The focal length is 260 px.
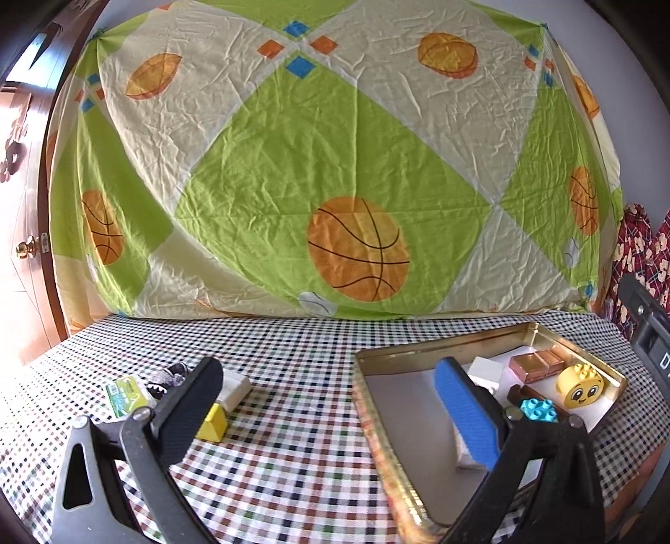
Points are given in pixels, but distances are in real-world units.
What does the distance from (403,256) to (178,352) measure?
37.8cm

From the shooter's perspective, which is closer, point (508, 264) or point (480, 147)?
point (480, 147)

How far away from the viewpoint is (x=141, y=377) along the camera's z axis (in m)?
0.264

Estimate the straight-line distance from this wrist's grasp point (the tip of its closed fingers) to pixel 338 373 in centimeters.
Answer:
18.8

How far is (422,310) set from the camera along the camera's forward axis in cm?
41.5

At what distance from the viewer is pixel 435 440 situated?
0.593 ft

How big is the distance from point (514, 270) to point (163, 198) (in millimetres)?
649

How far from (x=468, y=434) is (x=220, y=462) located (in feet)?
0.636

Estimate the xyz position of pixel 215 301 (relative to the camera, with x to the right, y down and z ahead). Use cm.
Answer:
(-20.2, 2.7, 43.2)

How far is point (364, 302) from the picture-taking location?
41.0 cm

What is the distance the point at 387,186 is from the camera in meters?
0.355

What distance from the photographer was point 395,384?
0.853 ft

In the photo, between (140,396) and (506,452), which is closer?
(506,452)

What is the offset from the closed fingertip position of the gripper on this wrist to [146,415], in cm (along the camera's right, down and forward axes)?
(-5.9, 0.8, -7.0)

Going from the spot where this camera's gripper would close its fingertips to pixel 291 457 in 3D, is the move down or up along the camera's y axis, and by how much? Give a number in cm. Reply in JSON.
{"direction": "down", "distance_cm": 10.9}

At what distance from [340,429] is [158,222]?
44.8 centimetres

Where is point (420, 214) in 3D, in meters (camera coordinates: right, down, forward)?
(0.143, -0.110, 0.365)

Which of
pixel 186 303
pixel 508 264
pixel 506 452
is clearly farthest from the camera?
pixel 186 303

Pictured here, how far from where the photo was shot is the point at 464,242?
0.375 meters

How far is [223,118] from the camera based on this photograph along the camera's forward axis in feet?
1.056

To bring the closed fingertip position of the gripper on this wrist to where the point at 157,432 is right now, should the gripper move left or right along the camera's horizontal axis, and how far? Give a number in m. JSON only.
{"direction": "left", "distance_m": 0.052}

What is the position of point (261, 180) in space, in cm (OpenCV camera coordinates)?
(-9.8, -15.9, 35.4)

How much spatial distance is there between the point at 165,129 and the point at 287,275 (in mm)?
348

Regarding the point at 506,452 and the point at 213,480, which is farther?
the point at 213,480

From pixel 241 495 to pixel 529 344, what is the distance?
40.6cm

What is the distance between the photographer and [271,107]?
321 millimetres

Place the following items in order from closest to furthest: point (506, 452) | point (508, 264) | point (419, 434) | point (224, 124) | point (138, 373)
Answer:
1. point (506, 452)
2. point (419, 434)
3. point (138, 373)
4. point (224, 124)
5. point (508, 264)
